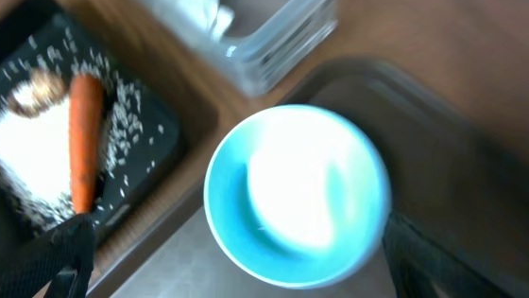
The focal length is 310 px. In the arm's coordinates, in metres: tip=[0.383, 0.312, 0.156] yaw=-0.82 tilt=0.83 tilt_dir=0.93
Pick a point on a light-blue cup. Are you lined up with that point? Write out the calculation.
Light-blue cup: pixel (292, 265)
Where the gripper would land if it went straight down: (278, 245)
Offset right in the picture ≈ 0.010 m
Offset up in the picture ≈ -0.014 m
Picture right, in the arm's axes = (cos(yaw), sin(yaw)) = (cos(-0.82), sin(-0.82)) = (0.682, -0.731)
Picture up, in the arm's axes = (-sin(yaw), cos(yaw)) = (0.731, 0.682)
Move = offset right × picture right + offset up × picture up = 0.010 × (0.682, -0.731) + (-0.014) × (0.731, 0.682) = (-0.003, -0.017) m
Target = tip + move = (0.383, 0.312) + (-0.003, -0.017) = (0.380, 0.295) m
Length of the move = √((-0.003)² + (-0.017)²) = 0.017 m
Lined up (within 0.02 m)? 0.017 < 0.02, so yes
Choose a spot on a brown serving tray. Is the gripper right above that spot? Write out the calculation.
Brown serving tray: pixel (468, 192)
Where the gripper would land if it went straight down: (278, 245)
Offset right in the picture ≈ 0.142 m
Offset up in the picture ≈ 0.037 m
Picture right, in the arm's axes = (cos(yaw), sin(yaw)) = (cos(-0.82), sin(-0.82)) = (0.682, -0.731)
Picture up, in the arm's axes = (-sin(yaw), cos(yaw)) = (0.731, 0.682)
Move = offset right × picture right + offset up × picture up = 0.142 × (0.682, -0.731) + 0.037 × (0.731, 0.682) = (0.124, -0.079) m
Target = tip + move = (0.383, 0.312) + (0.124, -0.079) = (0.507, 0.233) m
Length of the move = √(0.124² + (-0.079)²) = 0.147 m
Lined up (within 0.02 m)? 0.147 ≥ 0.02, so no
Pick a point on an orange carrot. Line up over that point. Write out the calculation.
Orange carrot: pixel (86, 85)
Where the gripper would land if it went straight down: (278, 245)
Offset right in the picture ≈ -0.175 m
Offset up in the picture ≈ 0.141 m
Picture right, in the arm's axes = (cos(yaw), sin(yaw)) = (cos(-0.82), sin(-0.82)) = (0.682, -0.731)
Picture up, in the arm's axes = (-sin(yaw), cos(yaw)) = (0.731, 0.682)
Move = offset right × picture right + offset up × picture up = -0.175 × (0.682, -0.731) + 0.141 × (0.731, 0.682) = (-0.016, 0.224) m
Target = tip + move = (0.383, 0.312) + (-0.016, 0.224) = (0.367, 0.536) m
Length of the move = √((-0.016)² + 0.224²) = 0.225 m
Lined up before moving (within 0.02 m)? 0.225 ≥ 0.02, so no
